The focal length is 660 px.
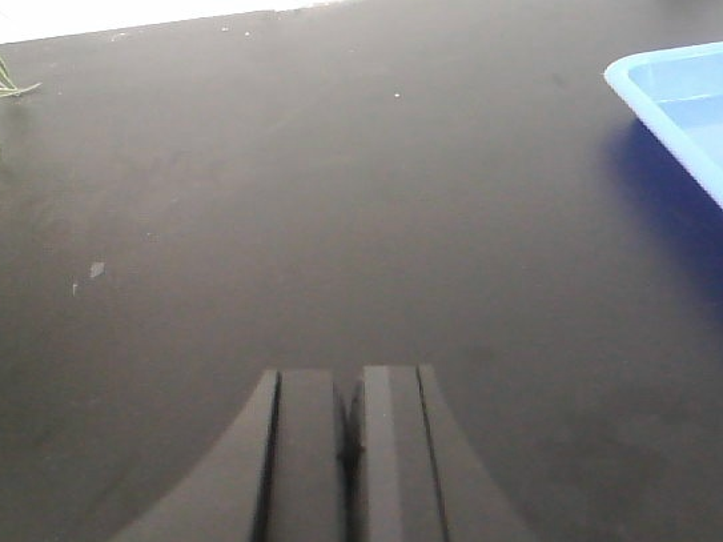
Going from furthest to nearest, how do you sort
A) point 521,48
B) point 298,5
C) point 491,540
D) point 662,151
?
point 298,5
point 521,48
point 662,151
point 491,540

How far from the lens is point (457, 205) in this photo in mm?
388

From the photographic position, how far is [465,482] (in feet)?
0.276

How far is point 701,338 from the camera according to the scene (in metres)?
0.285

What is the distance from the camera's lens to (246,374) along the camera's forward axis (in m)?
0.301

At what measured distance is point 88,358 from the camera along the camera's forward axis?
1.056 feet

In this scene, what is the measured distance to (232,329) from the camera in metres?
0.326

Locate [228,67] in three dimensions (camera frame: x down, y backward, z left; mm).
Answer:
(-197, -625, 128)

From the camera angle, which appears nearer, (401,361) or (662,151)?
(401,361)

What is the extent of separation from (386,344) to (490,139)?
7.97 inches

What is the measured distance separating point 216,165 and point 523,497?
32.1cm

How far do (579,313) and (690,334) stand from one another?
4.5 cm

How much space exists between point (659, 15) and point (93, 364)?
0.555m

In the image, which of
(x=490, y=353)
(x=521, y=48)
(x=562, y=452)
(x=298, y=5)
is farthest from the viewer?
(x=298, y=5)

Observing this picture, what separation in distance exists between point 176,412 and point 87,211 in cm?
20.8

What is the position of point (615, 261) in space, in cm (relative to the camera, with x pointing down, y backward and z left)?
(-0.5, -33.1, -12.7)

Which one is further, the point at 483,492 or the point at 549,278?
the point at 549,278

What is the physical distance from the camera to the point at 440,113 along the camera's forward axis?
1.603 ft

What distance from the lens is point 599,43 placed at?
1.821 ft

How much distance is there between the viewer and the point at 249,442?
0.299ft

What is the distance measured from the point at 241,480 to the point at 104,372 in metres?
0.256

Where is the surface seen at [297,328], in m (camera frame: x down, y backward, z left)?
(0.028, -0.321, 0.031)
